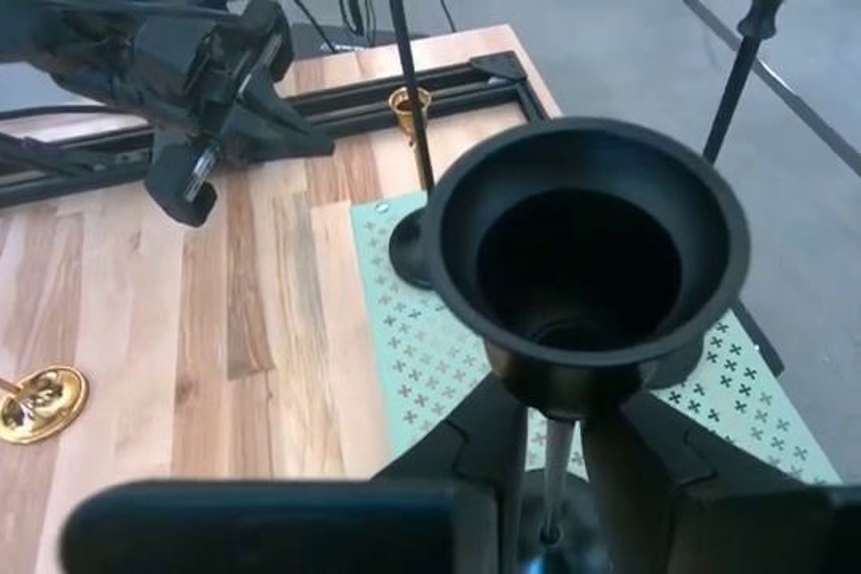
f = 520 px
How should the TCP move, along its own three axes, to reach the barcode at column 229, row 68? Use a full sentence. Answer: I can't see the barcode here.
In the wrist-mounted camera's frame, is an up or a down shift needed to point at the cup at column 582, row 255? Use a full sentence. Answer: Pointing the TCP at the cup at column 582, row 255 means moving it in the image up.
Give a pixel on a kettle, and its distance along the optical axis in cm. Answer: This photo doesn't show any kettle.
